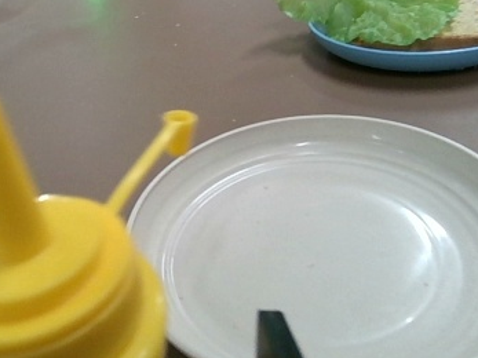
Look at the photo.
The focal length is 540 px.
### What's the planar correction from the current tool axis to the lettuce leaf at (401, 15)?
The gripper should go 0.212 metres right and 0.126 metres up.

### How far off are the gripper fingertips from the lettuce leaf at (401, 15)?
Something like 0.387 metres.

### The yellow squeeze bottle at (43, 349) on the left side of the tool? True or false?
True

